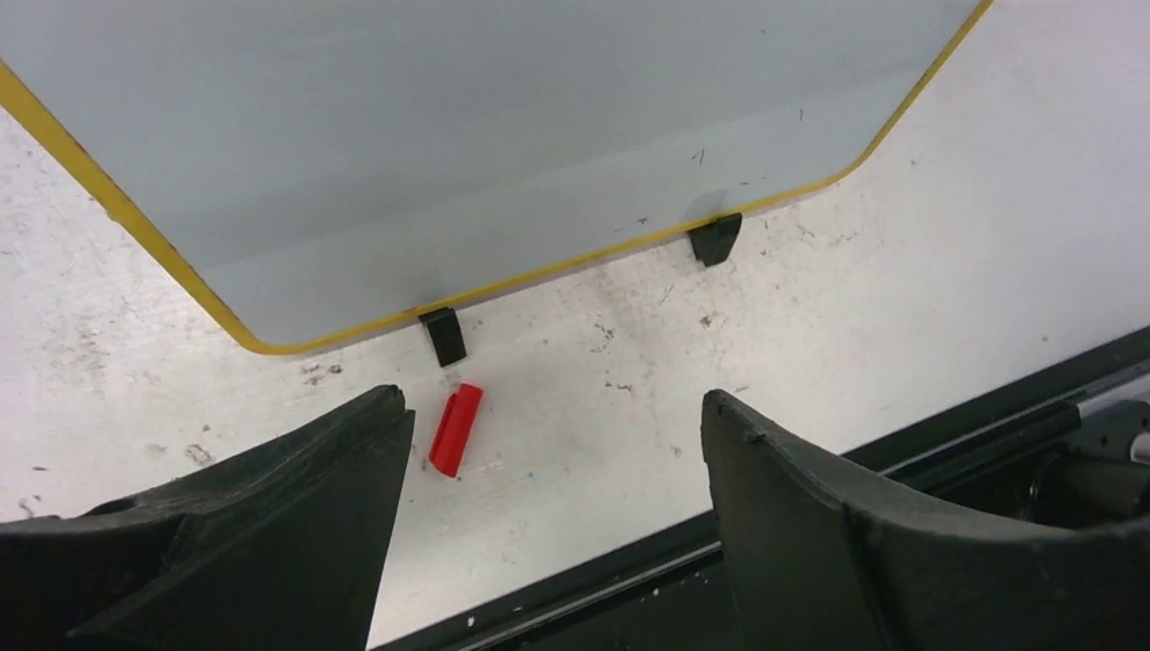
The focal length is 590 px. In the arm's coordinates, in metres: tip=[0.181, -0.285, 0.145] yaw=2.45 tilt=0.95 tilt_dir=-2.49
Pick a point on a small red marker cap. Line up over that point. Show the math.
Small red marker cap: at (456, 429)
Where the gripper would land: (476, 376)
Error right in the picture ≈ -0.010 m
Error up in the picture ≈ -0.024 m
Picture right, in the arm's axes = (cos(yaw), sin(yaw)) = (cos(2.45), sin(2.45)) = (-0.770, 0.638)
Picture up, in the arm's axes = (-sin(yaw), cos(yaw)) = (-0.638, -0.770)
Move = error right × picture right + error up × picture up = -0.010 × (-0.770, 0.638) + (-0.024) × (-0.638, -0.770) = (0.023, 0.012) m
New position = tip + move = (0.181, -0.285) + (0.023, 0.012) = (0.204, -0.273) m
Length of the move = √(0.023² + 0.012²) = 0.026 m
Already lined up (within 0.02 m)? 0.026 ≥ 0.02, so no
